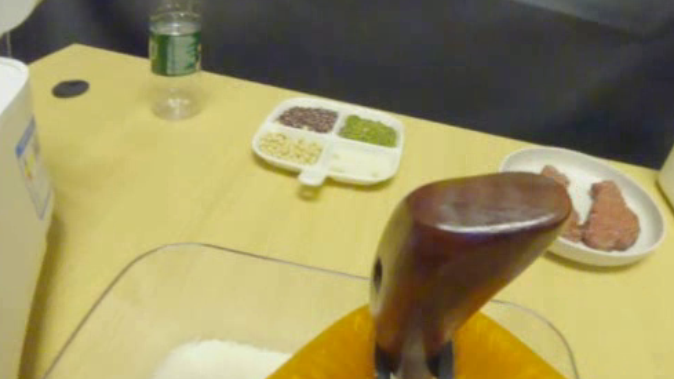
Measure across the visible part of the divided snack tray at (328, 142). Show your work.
True size ≈ 16.2 cm
Edges: (256, 130), (401, 160)
Size in the image = √((401 - 256)² + (160 - 130)²) = 148 px
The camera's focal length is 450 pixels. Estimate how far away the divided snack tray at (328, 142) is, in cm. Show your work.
Depth = focal length · true size / size in the image = 450 · 16.2 / 148 = 49.3 cm
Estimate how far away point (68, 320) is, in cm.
19.8
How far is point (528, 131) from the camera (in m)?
0.73
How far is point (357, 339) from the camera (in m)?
0.11
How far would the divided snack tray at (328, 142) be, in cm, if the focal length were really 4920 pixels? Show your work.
Depth = focal length · true size / size in the image = 4920 · 16.2 / 148 = 538.5 cm
